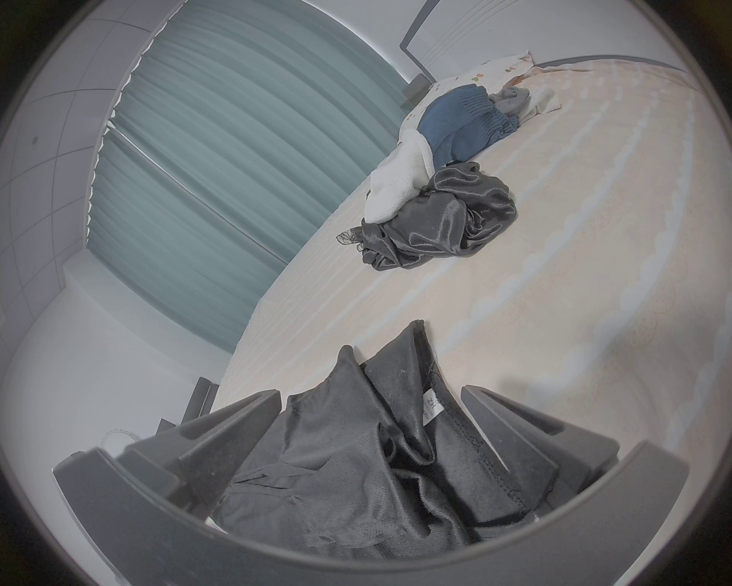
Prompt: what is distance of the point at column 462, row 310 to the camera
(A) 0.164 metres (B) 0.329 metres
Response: A

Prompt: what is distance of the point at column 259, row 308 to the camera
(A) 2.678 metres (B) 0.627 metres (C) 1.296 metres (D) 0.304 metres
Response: C

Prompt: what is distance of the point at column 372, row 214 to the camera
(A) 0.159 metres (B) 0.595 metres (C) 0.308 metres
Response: C

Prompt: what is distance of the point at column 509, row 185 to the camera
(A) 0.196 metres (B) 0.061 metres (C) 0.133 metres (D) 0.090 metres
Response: A

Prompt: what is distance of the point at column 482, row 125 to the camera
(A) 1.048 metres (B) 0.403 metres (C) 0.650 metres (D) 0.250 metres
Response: D

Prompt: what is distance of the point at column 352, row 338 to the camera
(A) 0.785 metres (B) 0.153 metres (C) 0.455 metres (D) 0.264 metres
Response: D

